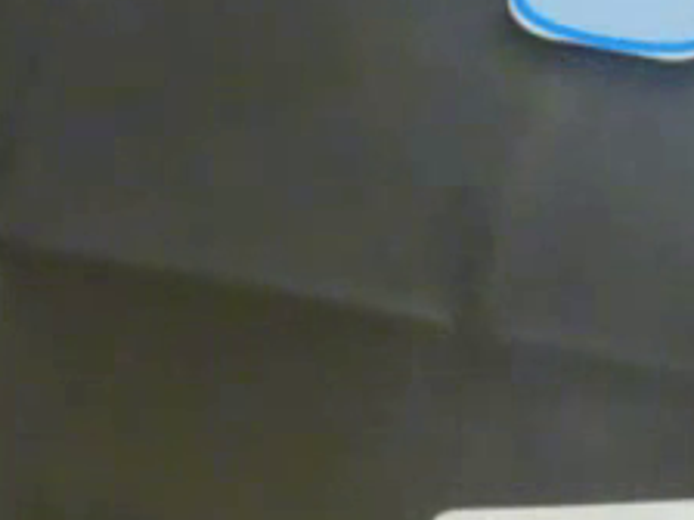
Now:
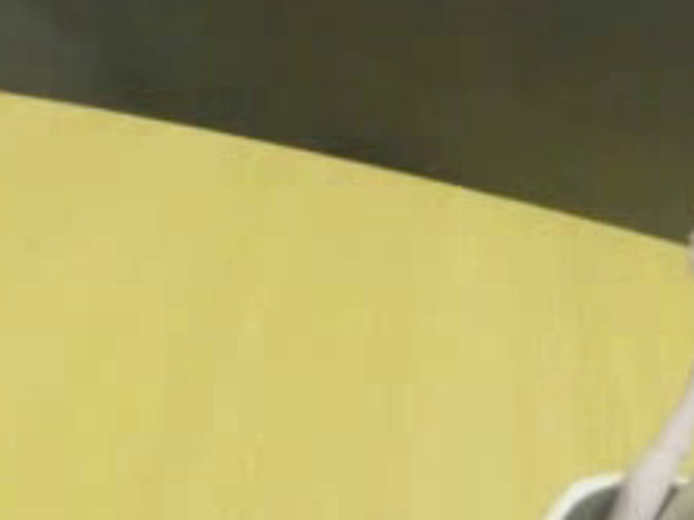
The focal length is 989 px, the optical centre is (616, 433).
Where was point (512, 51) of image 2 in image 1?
[435, 469]
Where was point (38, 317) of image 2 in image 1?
out of view
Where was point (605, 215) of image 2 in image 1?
out of view
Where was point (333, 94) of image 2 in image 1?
out of view
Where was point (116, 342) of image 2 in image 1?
out of view
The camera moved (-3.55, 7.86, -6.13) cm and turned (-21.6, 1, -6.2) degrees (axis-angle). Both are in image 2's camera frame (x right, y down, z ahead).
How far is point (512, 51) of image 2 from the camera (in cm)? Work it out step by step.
Match in image 1: (435, 469)
Lens distortion: too large to triangulate
Depth by eye: about 55.6 cm
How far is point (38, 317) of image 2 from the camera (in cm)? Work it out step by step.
Match in image 1: out of view, so can't triangulate
Depth by eye: about 38.2 cm
